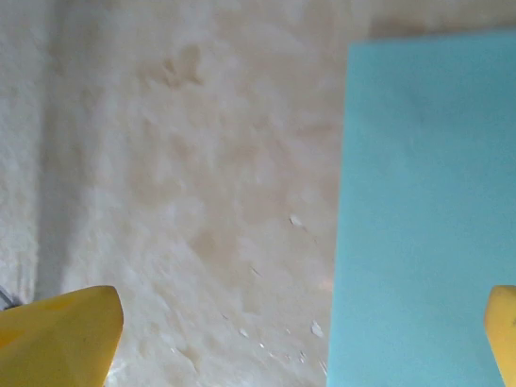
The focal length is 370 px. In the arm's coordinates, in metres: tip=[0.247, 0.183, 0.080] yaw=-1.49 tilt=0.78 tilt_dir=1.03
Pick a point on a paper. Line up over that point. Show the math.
Paper: at (472, 208)
Going straight down, the gripper lands at: (416, 246)
Gap right in the picture ~ 0.021 m
Gap up in the picture ~ 0.017 m
Picture right, in the arm's axes = (cos(yaw), sin(yaw)) = (cos(-1.49), sin(-1.49)) = (0.081, -0.997)
Picture up, in the arm's axes = (-sin(yaw), cos(yaw)) = (0.997, 0.081)
Move = gap right * picture right + gap up * picture up = 0.021 * (0.081, -0.997) + 0.017 * (0.997, 0.081) = (0.019, -0.020) m
Goal = tip + move = (0.247, 0.183) + (0.019, -0.020) = (0.266, 0.163) m
Distance to move = sqrt(0.019**2 + (-0.020)**2) = 0.028 m
Lined up before moving (within 0.02 m)? 0.028 >= 0.02, so no
